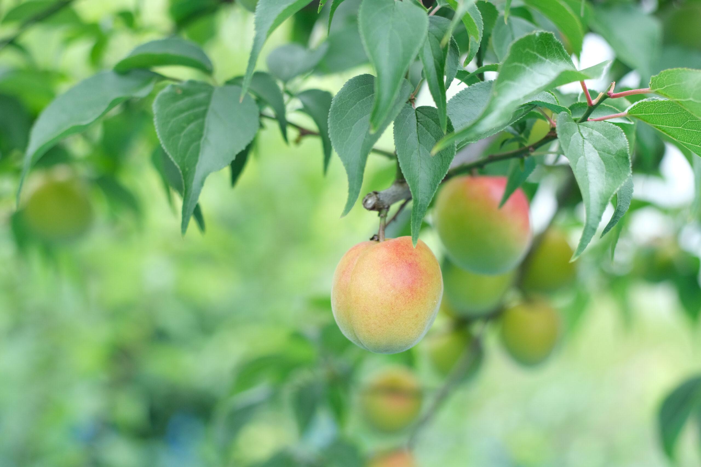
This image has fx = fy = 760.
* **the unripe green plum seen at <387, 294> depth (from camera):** 29.1 cm
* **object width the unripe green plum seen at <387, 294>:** 4.6 cm
